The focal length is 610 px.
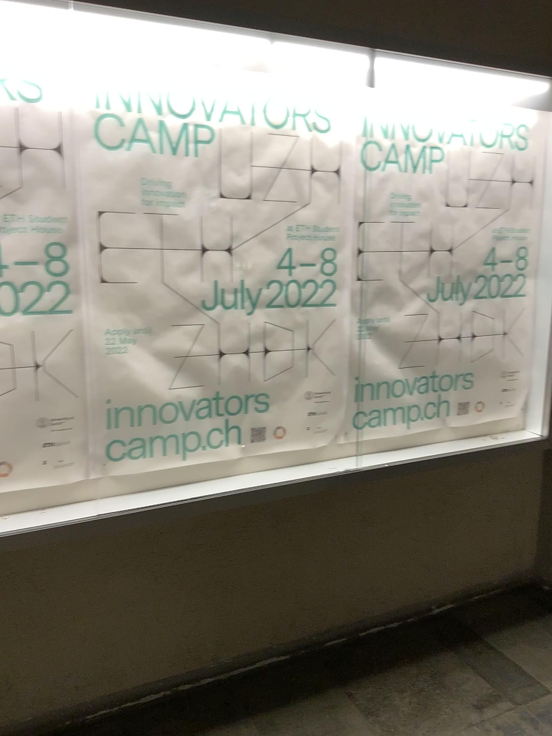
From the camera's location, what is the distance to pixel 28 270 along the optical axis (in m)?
1.73

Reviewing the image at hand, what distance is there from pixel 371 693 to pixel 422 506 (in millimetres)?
733

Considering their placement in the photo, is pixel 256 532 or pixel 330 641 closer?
pixel 256 532

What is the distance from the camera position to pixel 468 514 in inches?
105

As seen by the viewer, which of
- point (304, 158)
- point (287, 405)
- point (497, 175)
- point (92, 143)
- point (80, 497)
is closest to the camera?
point (92, 143)

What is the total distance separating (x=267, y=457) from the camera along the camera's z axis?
2.15 metres

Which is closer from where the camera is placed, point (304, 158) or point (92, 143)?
point (92, 143)

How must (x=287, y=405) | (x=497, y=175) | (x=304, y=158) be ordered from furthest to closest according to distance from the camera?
(x=497, y=175), (x=287, y=405), (x=304, y=158)

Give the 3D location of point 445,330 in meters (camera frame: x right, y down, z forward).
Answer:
(0.66, -0.11, 2.38)

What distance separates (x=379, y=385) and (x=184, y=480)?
80cm

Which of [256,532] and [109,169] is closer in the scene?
[109,169]

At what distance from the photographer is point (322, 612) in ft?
7.91

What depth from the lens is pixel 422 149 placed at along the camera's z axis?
2.20 metres

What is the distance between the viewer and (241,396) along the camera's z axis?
2072 mm

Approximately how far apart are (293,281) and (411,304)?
1.65ft

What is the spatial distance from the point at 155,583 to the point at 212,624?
0.29m

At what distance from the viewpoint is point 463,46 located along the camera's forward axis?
2223mm

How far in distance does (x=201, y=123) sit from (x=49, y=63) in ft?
1.46

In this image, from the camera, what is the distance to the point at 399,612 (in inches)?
101

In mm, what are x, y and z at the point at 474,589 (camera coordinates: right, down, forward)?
(891, 1025, 2742)

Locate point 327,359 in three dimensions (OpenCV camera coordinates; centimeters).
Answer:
(19, 0, 219)

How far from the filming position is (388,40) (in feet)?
6.62

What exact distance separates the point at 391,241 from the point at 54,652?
1.79m
